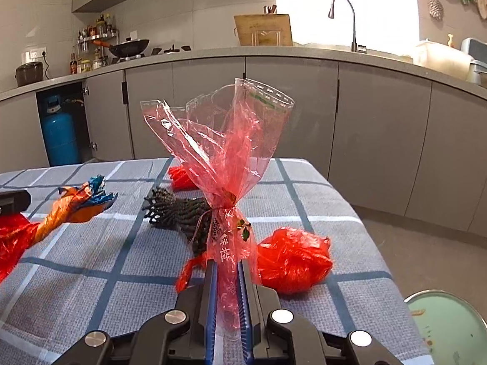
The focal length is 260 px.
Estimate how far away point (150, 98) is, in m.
1.393
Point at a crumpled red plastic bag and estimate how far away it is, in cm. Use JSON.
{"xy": [292, 260], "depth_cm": 20.2}
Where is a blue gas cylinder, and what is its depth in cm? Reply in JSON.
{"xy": [62, 135], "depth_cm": 159.3}
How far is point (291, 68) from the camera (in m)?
0.980
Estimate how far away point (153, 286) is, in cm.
22.4
